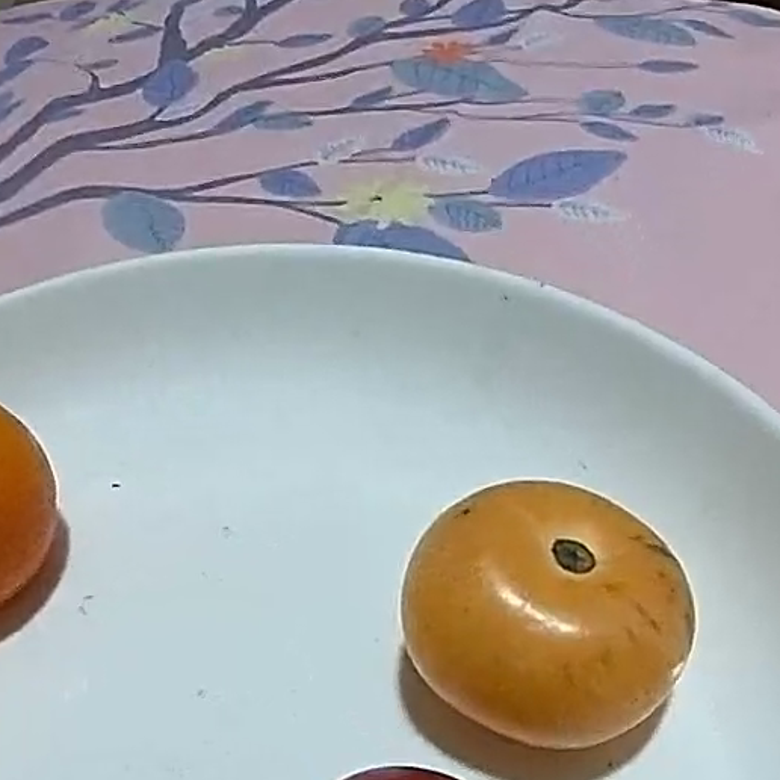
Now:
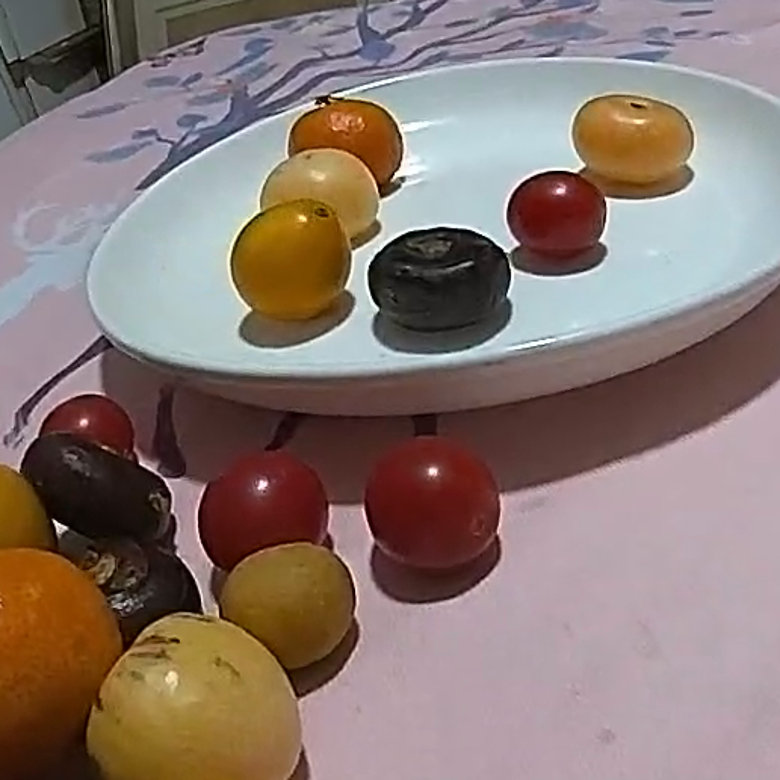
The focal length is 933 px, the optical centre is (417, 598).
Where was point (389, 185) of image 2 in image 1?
[29, 575]
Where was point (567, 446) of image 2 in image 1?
out of view
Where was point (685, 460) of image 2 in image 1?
out of view
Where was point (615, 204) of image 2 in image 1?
out of view
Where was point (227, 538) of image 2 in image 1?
out of view
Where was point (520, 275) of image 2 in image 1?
out of view
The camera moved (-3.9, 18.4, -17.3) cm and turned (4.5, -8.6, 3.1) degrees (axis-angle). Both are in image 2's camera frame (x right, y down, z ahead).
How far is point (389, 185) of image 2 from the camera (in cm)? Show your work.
In image 1: (29, 575)
Lens distortion: too large to triangulate
Depth: about 35.8 cm
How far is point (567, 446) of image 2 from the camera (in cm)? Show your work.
In image 1: out of view, so can't triangulate
Depth: about 23.5 cm
